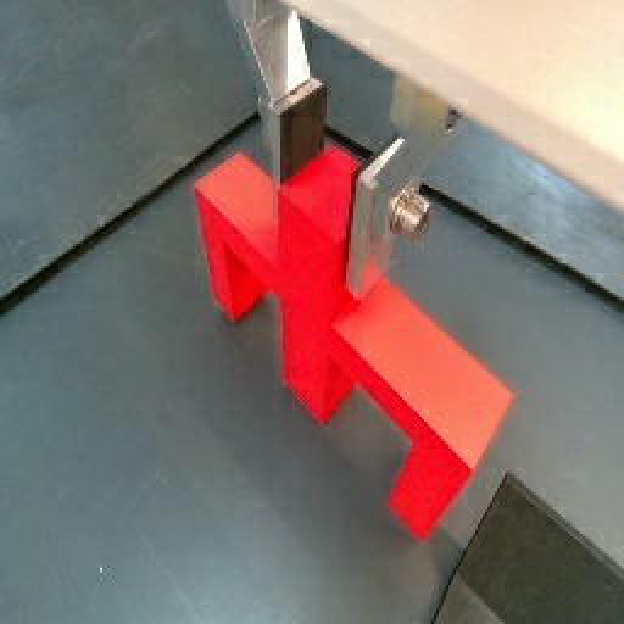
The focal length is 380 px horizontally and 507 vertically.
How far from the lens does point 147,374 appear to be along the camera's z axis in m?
0.222

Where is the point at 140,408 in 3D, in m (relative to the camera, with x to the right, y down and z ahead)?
(-0.092, 0.039, 0.212)

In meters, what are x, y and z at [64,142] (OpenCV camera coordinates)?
(-0.167, -0.090, 0.263)

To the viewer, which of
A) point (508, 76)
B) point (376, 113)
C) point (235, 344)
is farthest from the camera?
point (376, 113)

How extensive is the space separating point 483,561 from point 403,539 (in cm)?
3.5

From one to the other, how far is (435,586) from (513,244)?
0.621 ft

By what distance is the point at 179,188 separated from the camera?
0.308 meters

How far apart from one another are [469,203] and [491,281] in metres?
0.051

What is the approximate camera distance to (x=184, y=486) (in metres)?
0.190

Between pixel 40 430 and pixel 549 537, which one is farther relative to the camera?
pixel 40 430

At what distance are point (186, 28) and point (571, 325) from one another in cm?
33.2

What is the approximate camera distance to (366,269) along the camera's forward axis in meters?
0.130

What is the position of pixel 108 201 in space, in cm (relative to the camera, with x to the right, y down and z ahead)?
(-14.4, -6.3, 27.9)

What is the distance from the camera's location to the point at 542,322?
0.239m

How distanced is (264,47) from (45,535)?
0.621ft

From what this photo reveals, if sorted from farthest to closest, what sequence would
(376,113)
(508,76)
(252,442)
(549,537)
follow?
(376,113) → (252,442) → (549,537) → (508,76)

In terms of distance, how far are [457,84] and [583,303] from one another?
0.241 metres

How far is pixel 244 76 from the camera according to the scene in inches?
13.64

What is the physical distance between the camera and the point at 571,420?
0.676 feet

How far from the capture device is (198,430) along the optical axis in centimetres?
20.5

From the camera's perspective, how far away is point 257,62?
119 millimetres

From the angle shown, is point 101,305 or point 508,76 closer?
point 508,76

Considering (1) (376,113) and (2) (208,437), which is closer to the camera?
(2) (208,437)
